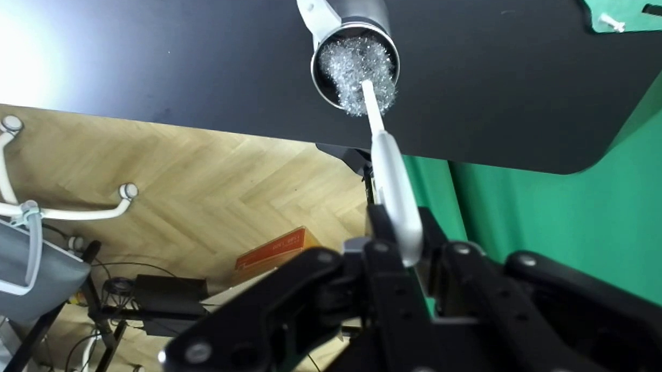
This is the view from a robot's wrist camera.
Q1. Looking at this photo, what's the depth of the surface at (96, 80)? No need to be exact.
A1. 63 cm.

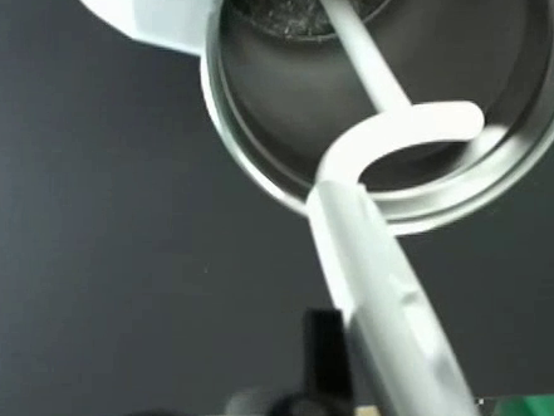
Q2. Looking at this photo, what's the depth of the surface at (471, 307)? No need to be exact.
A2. 50 cm.

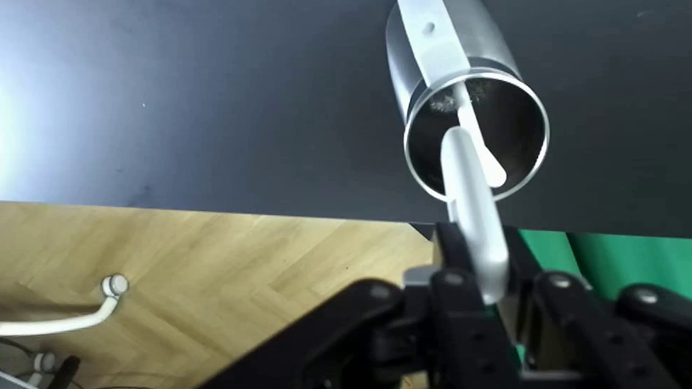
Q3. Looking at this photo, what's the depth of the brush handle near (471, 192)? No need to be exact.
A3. 16 cm.

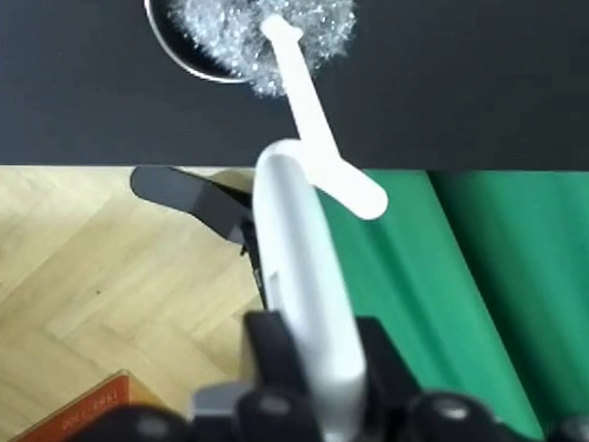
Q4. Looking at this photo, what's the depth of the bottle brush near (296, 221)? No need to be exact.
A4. 17 cm.

